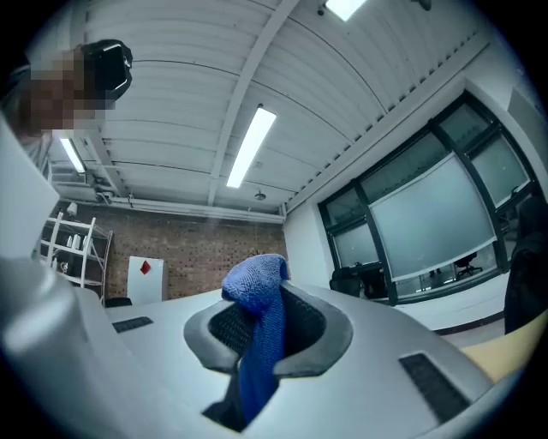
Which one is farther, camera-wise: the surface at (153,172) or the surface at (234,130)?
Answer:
the surface at (153,172)
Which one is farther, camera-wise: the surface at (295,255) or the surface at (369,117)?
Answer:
the surface at (295,255)
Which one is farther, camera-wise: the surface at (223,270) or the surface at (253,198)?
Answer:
the surface at (253,198)
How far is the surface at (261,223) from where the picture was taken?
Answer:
approximately 3.35 meters
